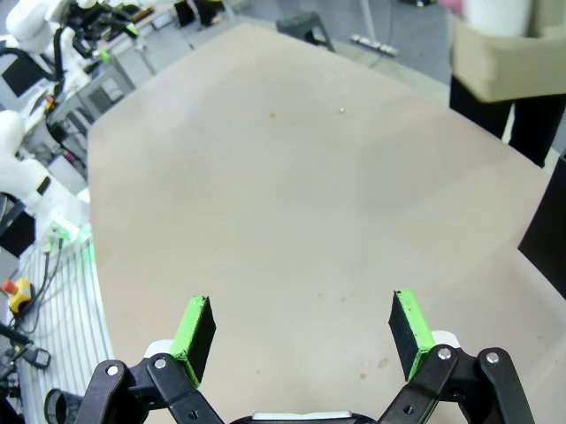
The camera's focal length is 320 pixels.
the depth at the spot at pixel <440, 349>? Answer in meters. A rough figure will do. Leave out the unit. 0.09
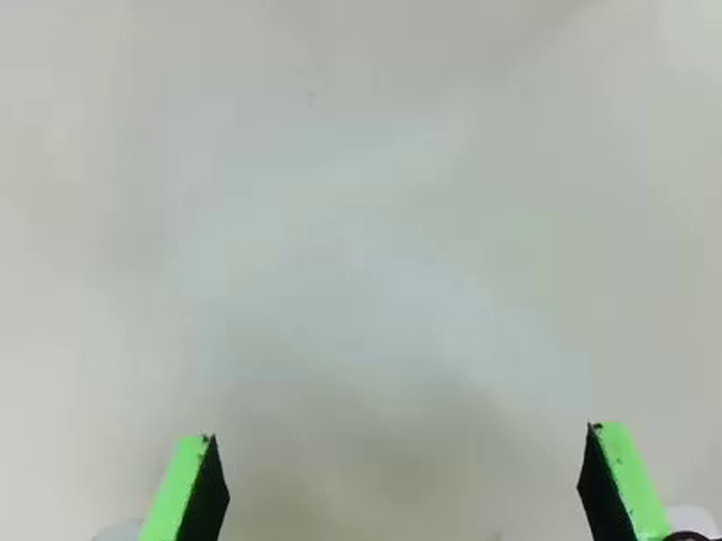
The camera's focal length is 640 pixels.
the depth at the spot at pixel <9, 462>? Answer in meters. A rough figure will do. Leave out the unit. 0.23
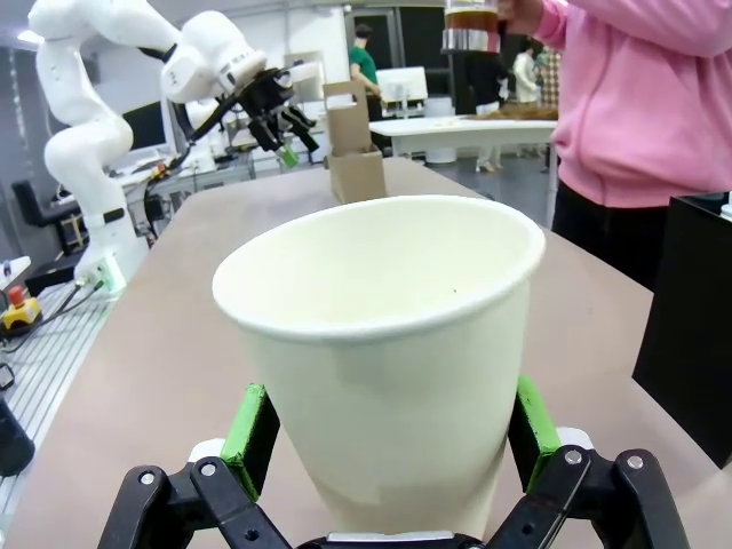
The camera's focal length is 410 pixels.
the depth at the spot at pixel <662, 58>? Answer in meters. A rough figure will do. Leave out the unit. 0.37
